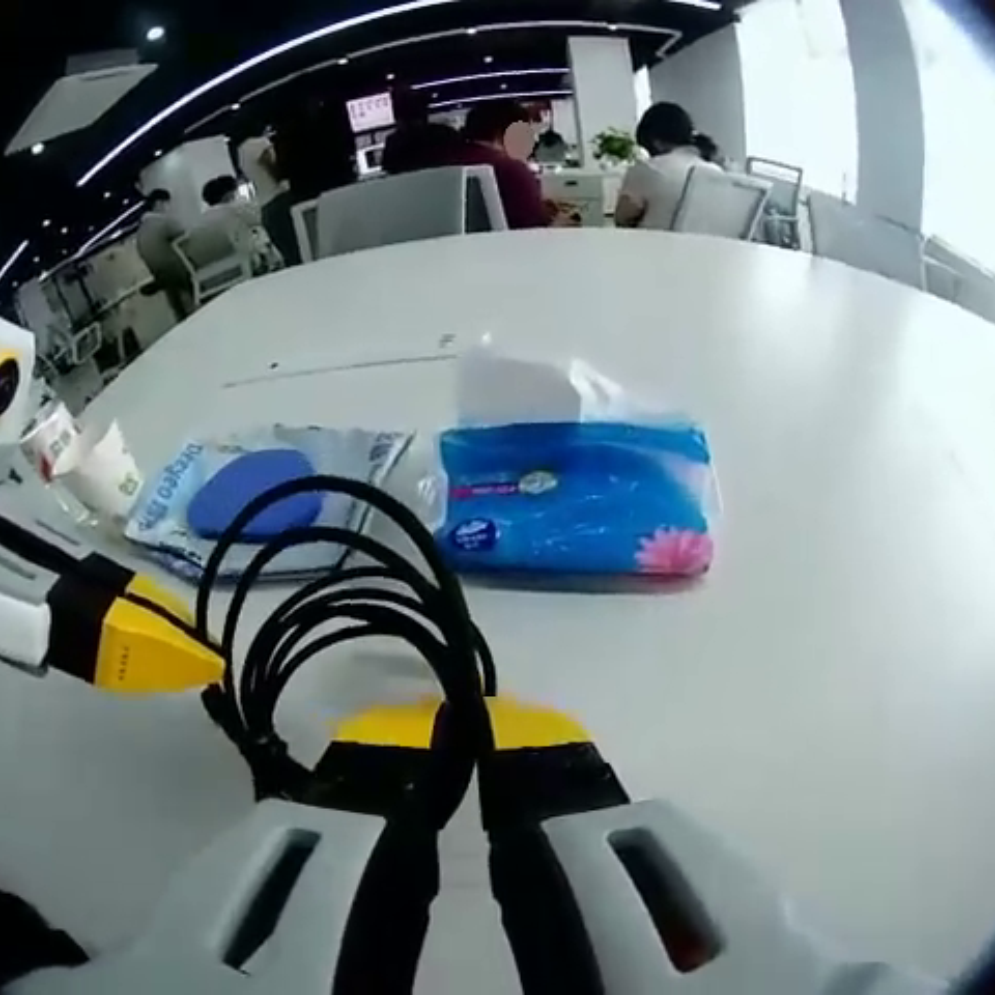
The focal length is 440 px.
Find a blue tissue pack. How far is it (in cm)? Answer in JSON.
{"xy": [548, 496], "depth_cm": 20.7}
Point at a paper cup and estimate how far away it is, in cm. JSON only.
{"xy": [96, 467], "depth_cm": 24.7}
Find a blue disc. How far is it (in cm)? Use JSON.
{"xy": [258, 471], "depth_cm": 28.7}
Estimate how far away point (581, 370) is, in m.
0.197
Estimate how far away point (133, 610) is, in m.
0.118
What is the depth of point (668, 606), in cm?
18.6
